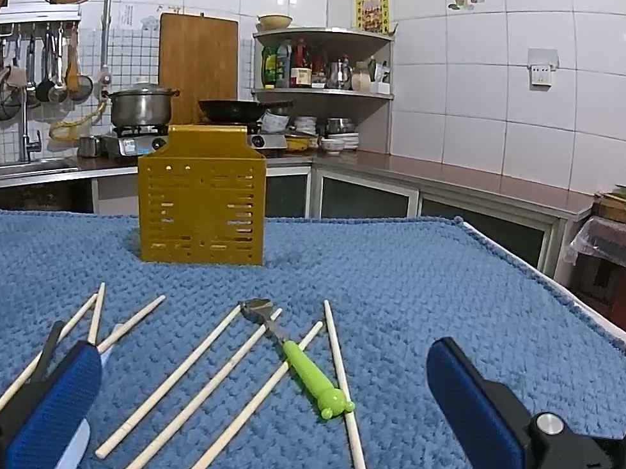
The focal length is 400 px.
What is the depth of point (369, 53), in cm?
194.1
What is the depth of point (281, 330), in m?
0.321
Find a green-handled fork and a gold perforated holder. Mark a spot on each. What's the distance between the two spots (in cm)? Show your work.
Green-handled fork: pixel (313, 378), depth: about 25.1 cm
Gold perforated holder: pixel (202, 206), depth: about 45.8 cm
Difference across the image: about 16.4 cm
Depth difference = 45.8 - 25.1 = 20.7 cm
Distance = sqrt(difference across the image^2 + depth difference^2) = sqrt(16.4^2 + 20.7^2) = 26.4 cm
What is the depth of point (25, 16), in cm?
127.3
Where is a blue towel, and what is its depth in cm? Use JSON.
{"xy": [389, 266], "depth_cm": 48.8}
